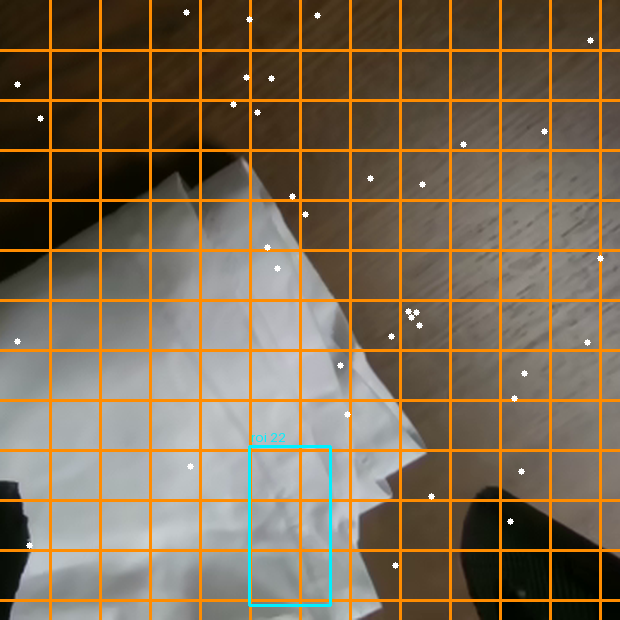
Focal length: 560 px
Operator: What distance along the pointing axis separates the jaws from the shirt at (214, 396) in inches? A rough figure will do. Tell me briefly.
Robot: 3 inches ahead.
